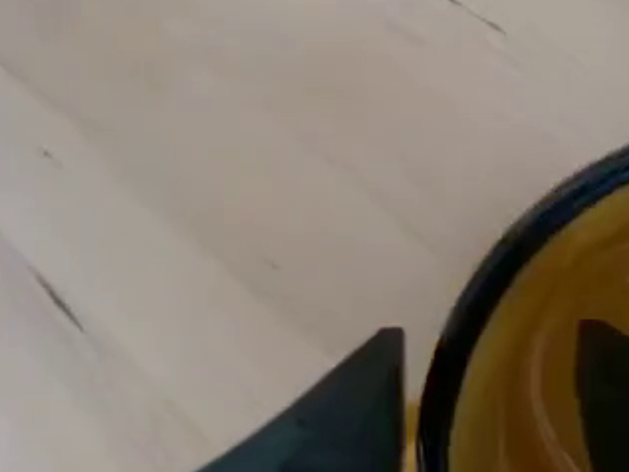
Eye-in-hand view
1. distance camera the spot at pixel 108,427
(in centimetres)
23.6 centimetres
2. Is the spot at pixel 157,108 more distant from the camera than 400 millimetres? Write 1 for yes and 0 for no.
0
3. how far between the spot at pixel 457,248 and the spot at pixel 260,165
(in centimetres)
7.1 centimetres
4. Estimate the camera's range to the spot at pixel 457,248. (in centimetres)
19.3 centimetres
